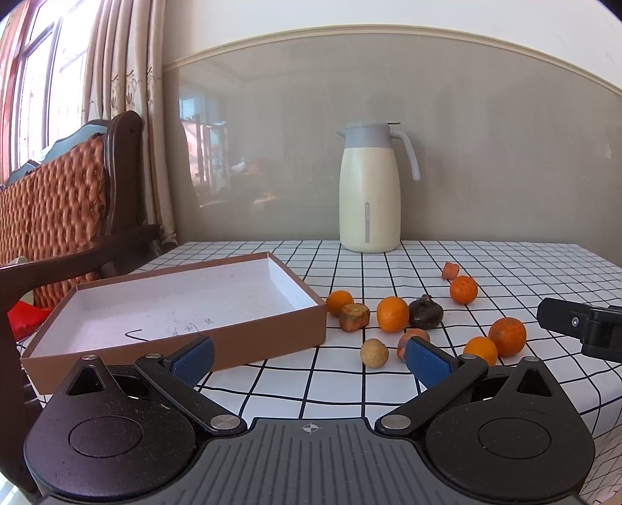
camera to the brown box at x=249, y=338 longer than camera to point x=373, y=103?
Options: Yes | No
No
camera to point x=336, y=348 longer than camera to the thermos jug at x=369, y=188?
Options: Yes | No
No
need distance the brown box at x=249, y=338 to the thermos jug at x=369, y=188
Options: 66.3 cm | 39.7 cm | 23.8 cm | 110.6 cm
39.7 cm
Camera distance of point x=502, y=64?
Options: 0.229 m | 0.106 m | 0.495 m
0.495 m
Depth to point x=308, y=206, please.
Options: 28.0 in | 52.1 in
28.0 in
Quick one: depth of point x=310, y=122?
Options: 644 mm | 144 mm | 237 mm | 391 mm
644 mm
